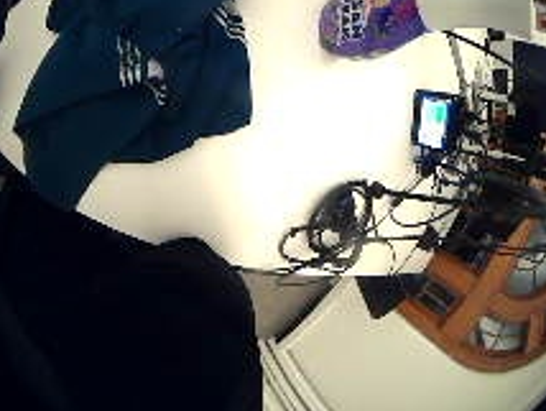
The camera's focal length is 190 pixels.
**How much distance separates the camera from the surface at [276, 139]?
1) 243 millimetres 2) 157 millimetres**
1) 243 millimetres

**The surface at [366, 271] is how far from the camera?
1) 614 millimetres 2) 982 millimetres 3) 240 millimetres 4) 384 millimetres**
1) 614 millimetres

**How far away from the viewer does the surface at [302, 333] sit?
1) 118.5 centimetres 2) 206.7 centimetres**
2) 206.7 centimetres

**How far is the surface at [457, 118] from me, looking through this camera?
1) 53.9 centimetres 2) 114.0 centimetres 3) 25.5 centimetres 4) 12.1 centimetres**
3) 25.5 centimetres

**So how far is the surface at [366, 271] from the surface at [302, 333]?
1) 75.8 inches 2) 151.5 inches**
1) 75.8 inches

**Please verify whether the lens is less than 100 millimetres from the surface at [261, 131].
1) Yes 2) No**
2) No

